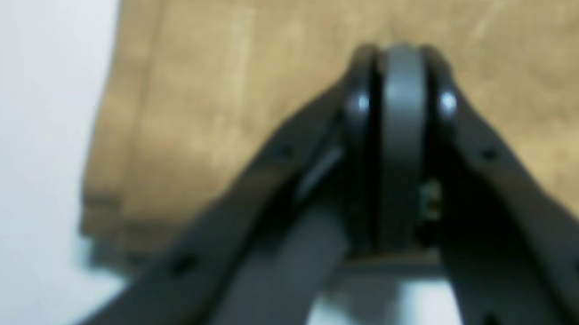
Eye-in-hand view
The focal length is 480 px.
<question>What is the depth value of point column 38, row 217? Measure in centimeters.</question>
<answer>Roughly 14.6 centimeters.</answer>
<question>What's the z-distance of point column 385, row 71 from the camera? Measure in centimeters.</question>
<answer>Roughly 9.4 centimeters.</answer>
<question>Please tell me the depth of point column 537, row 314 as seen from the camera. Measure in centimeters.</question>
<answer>Roughly 6.1 centimeters.</answer>
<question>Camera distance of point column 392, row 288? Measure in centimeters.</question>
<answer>Roughly 13.7 centimeters.</answer>
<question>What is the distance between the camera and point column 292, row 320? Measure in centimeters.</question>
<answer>Roughly 8.7 centimeters.</answer>
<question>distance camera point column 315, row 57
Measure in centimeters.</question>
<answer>Roughly 12.8 centimeters.</answer>
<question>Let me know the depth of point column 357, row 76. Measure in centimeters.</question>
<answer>Roughly 9.5 centimeters.</answer>
